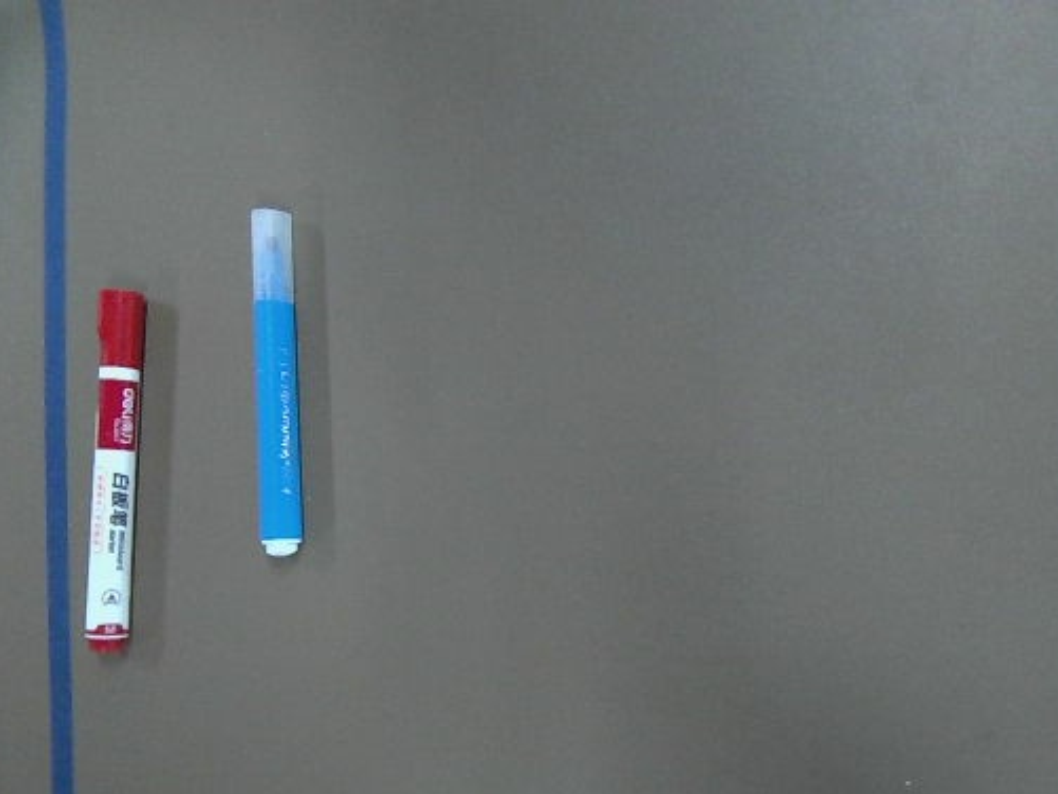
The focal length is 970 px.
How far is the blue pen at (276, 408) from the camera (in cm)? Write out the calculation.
True size ~ 13.4 cm
Opposite edges: (270, 209), (282, 555)
Apparent size = sqrt((282 - 270)**2 + (555 - 209)**2) = 346 px
Depth = focal length * true size / apparent size = 970 * 13.4 / 346 = 37.6 cm
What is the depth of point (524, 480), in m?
0.368
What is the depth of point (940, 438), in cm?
34.0
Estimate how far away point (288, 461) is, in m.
0.375
